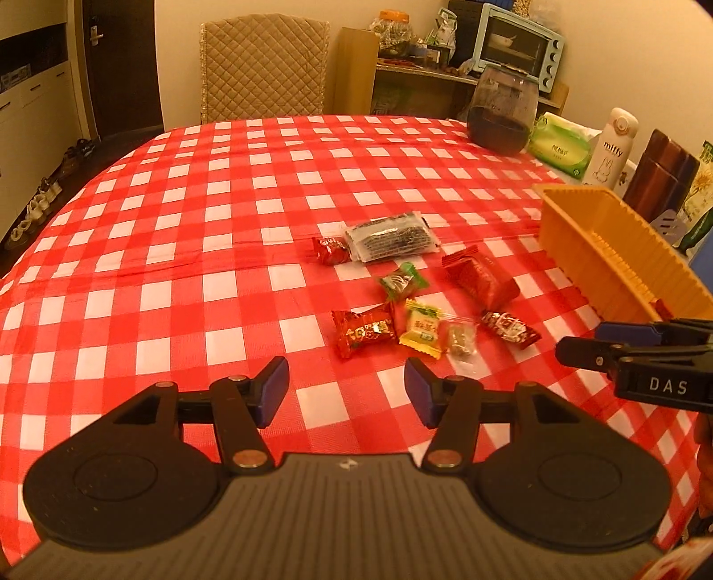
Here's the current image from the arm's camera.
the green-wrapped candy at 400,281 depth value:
25.4 centimetres.
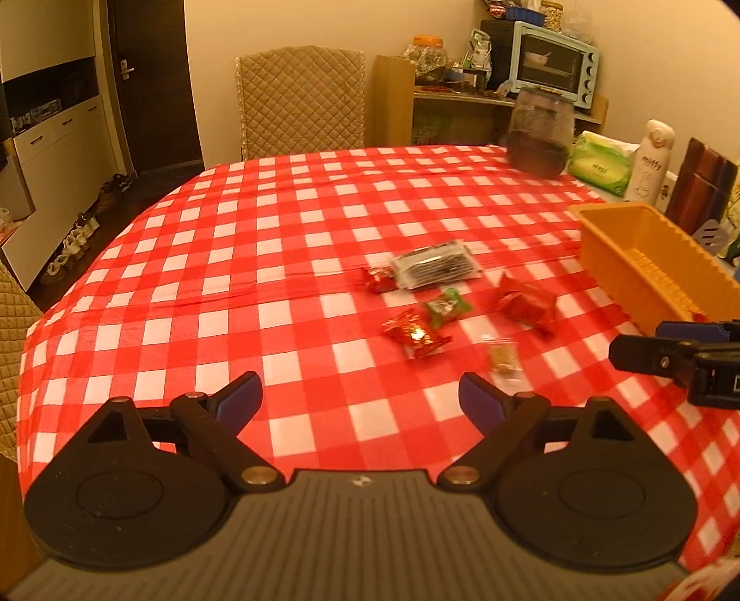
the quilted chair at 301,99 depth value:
98.5 centimetres.
